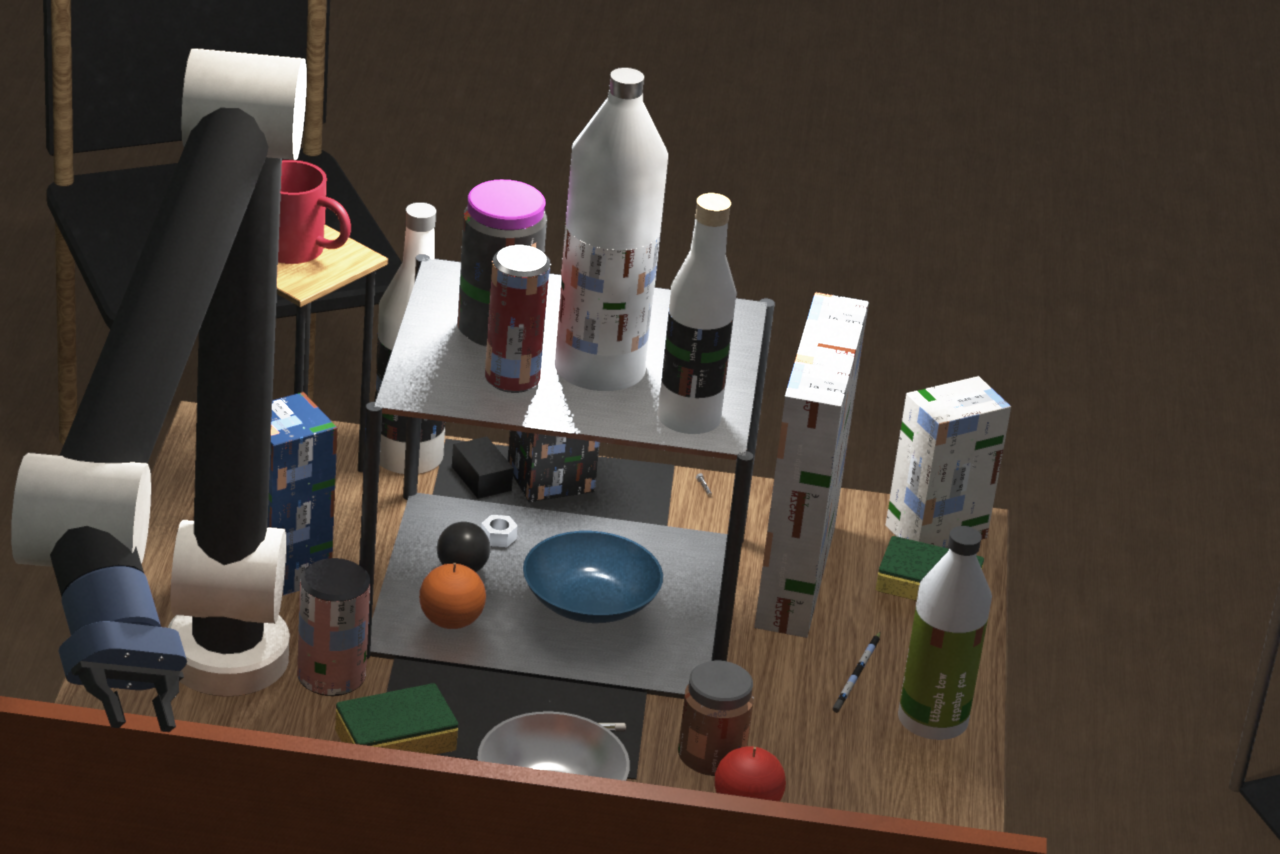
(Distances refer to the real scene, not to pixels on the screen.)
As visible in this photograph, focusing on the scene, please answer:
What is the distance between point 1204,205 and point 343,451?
2823 mm

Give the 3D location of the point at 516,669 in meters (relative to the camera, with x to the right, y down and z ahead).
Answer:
(-0.120, 0.236, 3.047)

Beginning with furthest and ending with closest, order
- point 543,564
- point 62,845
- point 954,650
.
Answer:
point 543,564 → point 954,650 → point 62,845

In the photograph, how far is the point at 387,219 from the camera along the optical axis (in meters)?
5.477

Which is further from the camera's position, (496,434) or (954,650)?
(496,434)

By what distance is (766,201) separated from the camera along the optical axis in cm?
564.7

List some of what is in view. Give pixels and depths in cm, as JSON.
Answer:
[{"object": "can", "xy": [333, 626], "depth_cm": 294.6}, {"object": "bottle", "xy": [611, 242], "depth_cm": 285.7}]

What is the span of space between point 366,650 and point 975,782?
59.5 centimetres

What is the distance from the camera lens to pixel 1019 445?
16.584ft

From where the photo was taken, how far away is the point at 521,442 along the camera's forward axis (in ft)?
10.774

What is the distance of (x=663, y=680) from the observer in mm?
3053

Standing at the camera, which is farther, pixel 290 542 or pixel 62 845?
pixel 290 542

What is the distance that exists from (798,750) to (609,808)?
0.378 metres

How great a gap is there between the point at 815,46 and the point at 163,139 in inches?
75.60

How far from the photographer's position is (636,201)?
111.68 inches

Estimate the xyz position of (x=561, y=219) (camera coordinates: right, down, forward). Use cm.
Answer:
(-13.9, -36.7, 553.0)

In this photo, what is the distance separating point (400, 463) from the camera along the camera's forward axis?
330.7 centimetres

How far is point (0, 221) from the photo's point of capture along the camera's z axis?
5358 mm
